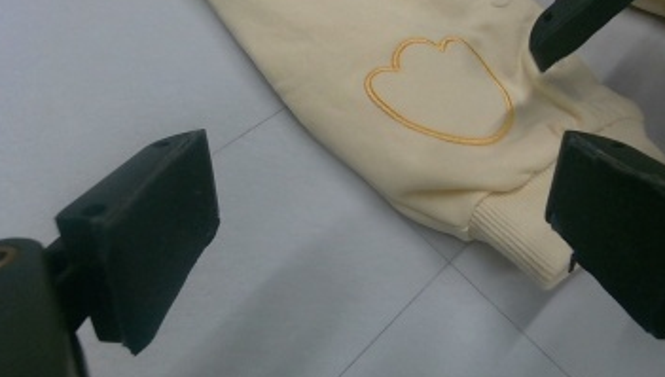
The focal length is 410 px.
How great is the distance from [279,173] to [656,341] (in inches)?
5.92

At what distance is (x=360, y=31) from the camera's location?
176mm

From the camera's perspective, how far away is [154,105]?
0.176 m

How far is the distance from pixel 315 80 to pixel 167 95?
6.4cm

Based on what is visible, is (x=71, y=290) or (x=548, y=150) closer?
(x=71, y=290)

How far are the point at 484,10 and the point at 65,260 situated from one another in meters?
0.196

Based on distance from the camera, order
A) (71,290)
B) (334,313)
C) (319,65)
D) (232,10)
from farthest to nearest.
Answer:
(232,10) > (319,65) > (334,313) > (71,290)

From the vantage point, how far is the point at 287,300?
5.51 inches

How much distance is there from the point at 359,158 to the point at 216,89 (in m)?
0.073

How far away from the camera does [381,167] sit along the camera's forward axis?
15.0cm

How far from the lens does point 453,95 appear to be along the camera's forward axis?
0.162m

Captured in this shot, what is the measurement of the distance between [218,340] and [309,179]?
0.066m

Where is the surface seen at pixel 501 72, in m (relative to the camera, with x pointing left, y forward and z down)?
(-0.073, 0.173, -0.050)

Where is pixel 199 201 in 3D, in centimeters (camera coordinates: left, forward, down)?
(3.0, 9.4, 0.3)

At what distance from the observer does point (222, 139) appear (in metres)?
0.169

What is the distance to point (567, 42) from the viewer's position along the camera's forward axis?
0.139 m

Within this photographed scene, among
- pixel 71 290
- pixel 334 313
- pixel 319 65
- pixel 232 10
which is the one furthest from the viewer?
pixel 232 10

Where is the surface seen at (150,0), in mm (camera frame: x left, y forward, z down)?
(88, 205, -91)

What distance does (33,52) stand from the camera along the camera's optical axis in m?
0.185

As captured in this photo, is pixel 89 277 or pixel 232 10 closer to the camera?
pixel 89 277

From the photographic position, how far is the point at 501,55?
178 mm

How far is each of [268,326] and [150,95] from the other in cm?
11.0

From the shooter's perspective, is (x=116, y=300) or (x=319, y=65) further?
(x=319, y=65)
